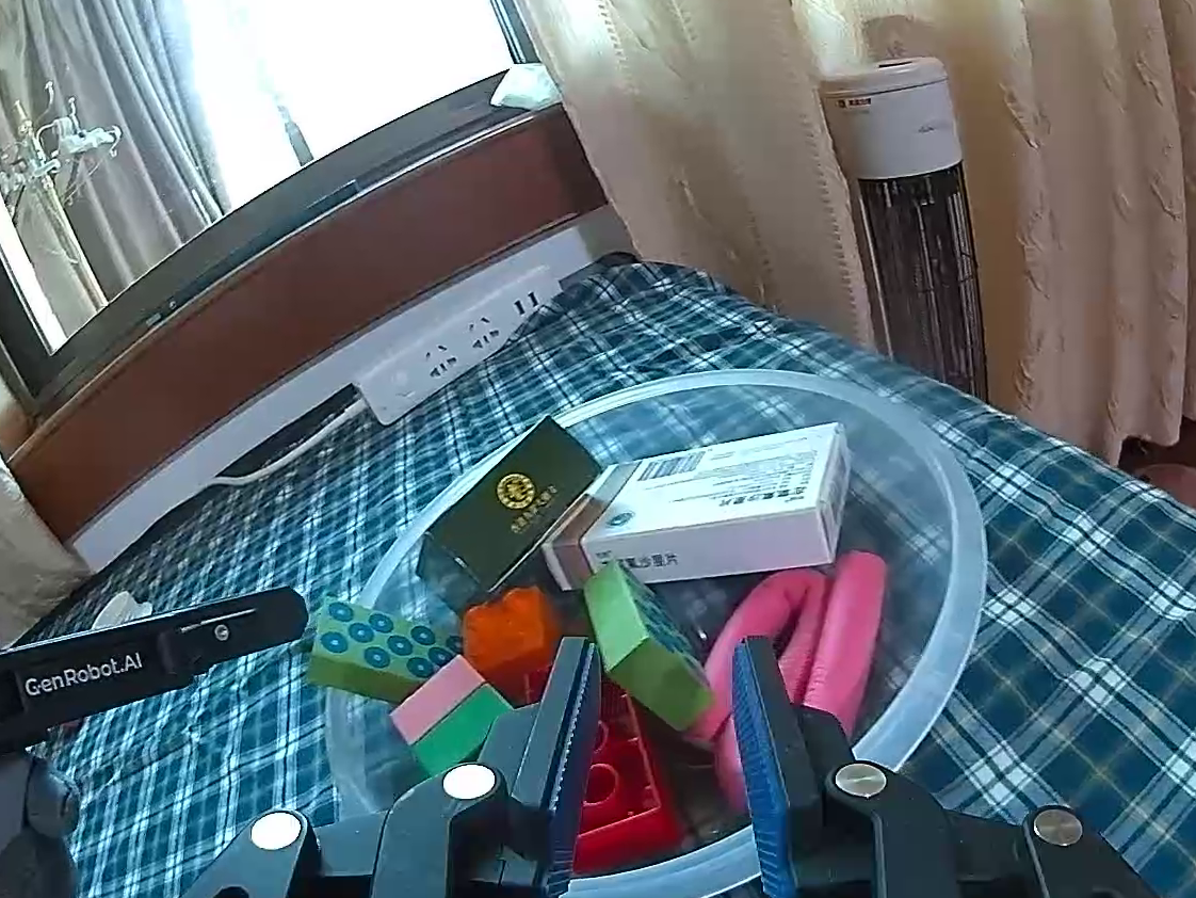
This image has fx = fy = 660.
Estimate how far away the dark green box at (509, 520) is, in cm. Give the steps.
True span ≈ 2.9 cm
Opposite edges: (475, 486), (536, 547)
Span in pixels = √((536 - 475)² + (547 - 486)²) = 86 px
Distance = focal length · true span / span in pixels = 660 · 2.9 / 86 = 22.3 cm
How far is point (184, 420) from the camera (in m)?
0.51
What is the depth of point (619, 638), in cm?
16.4
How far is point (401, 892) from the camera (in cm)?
5.5
